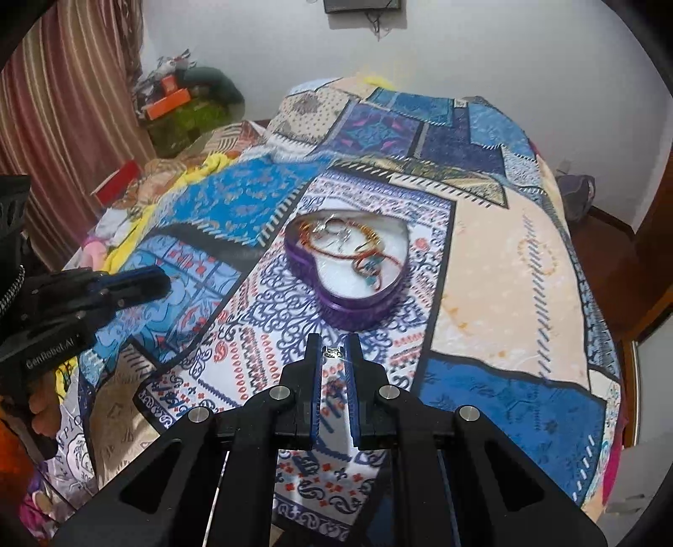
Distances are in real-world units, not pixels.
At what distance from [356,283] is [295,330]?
0.179ft

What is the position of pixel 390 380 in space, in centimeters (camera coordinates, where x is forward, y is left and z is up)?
(14.9, -3.8, -6.3)

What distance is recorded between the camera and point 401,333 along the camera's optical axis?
0.174m

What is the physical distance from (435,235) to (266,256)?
6.68 inches

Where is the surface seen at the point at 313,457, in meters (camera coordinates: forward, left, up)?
(0.117, 0.008, -0.097)

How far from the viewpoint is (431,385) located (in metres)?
0.145

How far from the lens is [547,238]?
0.760ft

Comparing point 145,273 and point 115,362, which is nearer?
point 145,273

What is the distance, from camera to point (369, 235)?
0.686 feet

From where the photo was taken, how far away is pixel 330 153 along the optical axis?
1.405 ft

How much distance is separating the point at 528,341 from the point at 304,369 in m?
0.184

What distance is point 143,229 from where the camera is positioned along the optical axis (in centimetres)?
40.7

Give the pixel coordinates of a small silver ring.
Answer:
(332, 351)

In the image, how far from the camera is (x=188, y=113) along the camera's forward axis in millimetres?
1208

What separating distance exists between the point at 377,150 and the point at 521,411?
50.4cm

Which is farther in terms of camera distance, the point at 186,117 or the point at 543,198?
the point at 186,117

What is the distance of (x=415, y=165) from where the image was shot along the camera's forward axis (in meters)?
0.330

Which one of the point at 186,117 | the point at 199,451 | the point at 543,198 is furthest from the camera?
the point at 186,117
